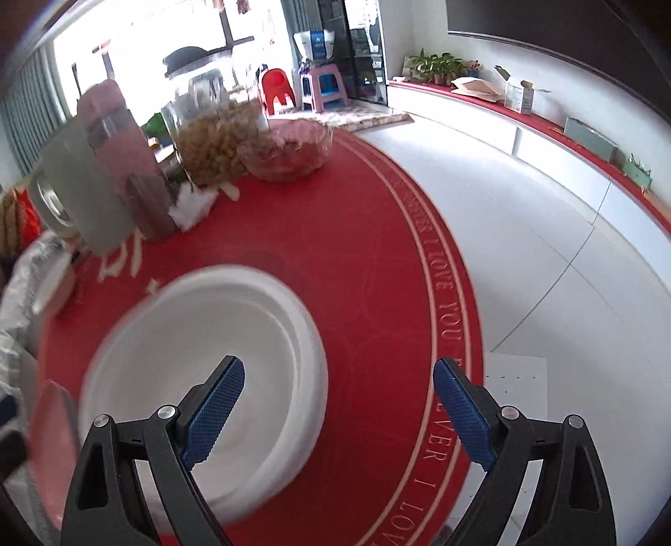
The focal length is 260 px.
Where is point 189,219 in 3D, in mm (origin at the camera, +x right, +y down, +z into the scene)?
(-178, -81, 267)

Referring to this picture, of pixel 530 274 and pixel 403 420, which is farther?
pixel 530 274

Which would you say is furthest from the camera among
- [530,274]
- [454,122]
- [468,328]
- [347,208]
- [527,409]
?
[454,122]

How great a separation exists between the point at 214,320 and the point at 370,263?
0.394 feet

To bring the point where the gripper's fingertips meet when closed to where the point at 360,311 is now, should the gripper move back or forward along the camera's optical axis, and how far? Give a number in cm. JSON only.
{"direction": "forward", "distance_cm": 4.5}

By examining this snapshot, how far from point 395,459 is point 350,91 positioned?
8.617 ft

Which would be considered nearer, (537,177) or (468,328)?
(468,328)

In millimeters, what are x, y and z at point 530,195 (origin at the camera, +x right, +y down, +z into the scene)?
(884, -419, 894)

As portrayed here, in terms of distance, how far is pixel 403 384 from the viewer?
0.458 feet

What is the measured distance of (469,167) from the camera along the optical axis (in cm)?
106.8

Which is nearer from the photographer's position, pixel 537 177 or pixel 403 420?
pixel 403 420

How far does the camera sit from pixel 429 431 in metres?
0.12

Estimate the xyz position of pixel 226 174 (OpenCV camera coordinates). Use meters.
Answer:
(-0.163, -0.164, 0.327)

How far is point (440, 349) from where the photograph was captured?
0.486ft

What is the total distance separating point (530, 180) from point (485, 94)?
54.2 centimetres

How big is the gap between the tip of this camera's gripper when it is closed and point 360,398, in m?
0.03

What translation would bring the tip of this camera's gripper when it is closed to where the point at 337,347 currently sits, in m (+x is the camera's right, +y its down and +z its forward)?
(-0.001, 0.002, 0.031)

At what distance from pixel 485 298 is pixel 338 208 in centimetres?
57.1

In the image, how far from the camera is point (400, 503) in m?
0.10

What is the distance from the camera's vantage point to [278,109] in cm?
227.9

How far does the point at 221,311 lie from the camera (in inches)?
5.66

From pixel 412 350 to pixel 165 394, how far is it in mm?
166

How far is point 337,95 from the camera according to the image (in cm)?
190.1

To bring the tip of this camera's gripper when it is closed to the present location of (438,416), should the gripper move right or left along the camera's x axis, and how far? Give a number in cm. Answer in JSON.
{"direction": "right", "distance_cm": 5.5}

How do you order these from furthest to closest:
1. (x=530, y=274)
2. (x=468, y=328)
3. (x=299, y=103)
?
(x=299, y=103)
(x=530, y=274)
(x=468, y=328)

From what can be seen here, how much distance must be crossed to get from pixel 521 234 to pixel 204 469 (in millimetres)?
1039

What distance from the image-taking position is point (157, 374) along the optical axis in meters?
0.14
